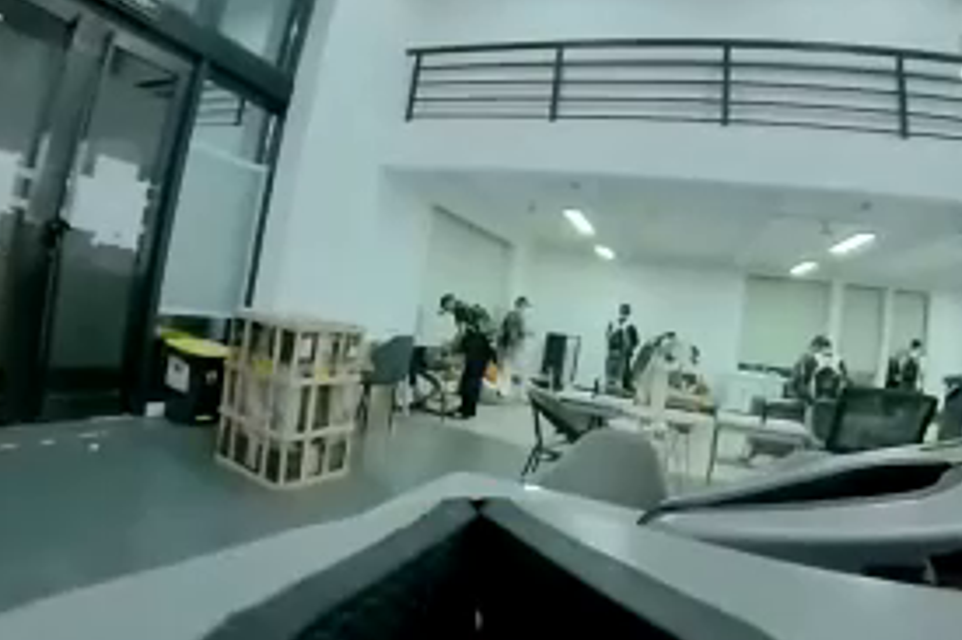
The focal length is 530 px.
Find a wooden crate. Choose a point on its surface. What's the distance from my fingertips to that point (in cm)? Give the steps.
Where the fingertips would meet: at (500, 488), depth ~ 11.0 cm
Wooden crate: at (288, 396), depth ~ 249.6 cm
Forward = object depth - fingertip depth = 249.6 - 11.0 = 238.6 cm
Right of the fingertips ~ -87.7 cm
Down from the fingertips ~ 69.7 cm
Distance = sqrt(forward**2 + right**2 + down**2) = sqrt(238.6**2 + (-87.7)**2 + 69.7**2) = 263.6 cm
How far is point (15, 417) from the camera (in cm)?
232.0
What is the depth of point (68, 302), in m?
2.618
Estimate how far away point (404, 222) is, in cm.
528.5
